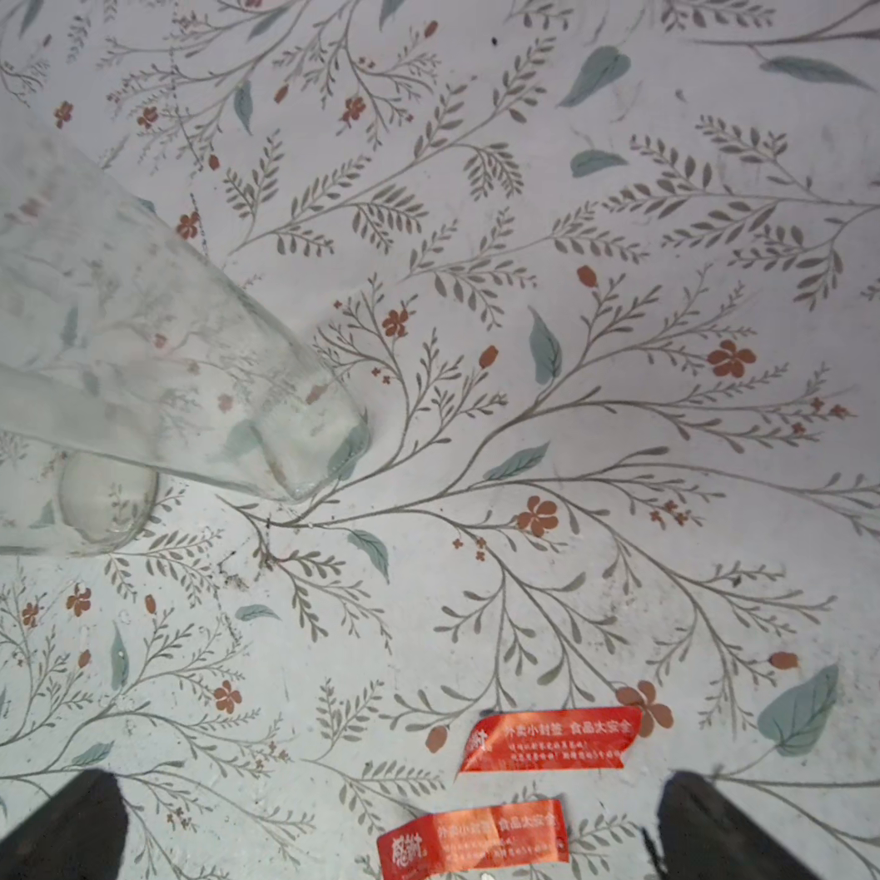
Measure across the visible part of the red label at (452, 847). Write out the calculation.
Physical span ≈ 7.2 cm
Edge pixels: (380, 862), (564, 825)
Span in pixels = √((564 − 380)² + (862 − 825)²) = 188 px
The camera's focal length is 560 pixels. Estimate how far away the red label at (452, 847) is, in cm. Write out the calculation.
Depth = focal length × physical span ÷ span in pixels = 560 × 7.2 ÷ 188 = 21.4 cm
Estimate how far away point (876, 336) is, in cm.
20.1
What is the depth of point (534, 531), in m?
0.231
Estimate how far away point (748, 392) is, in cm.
21.2
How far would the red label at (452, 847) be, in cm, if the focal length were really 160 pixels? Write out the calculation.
Depth = focal length × physical span ÷ span in pixels = 160 × 7.2 ÷ 188 = 6.1 cm
